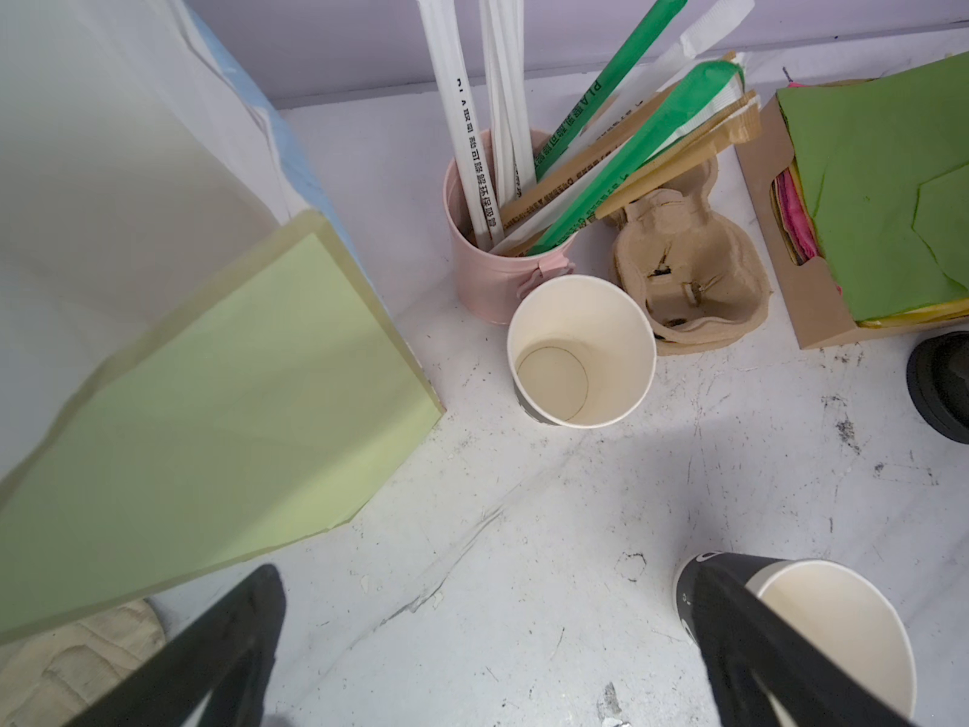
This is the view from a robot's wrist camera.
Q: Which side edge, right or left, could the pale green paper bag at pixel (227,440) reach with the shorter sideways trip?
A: left
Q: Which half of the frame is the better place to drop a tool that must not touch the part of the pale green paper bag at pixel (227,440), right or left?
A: right
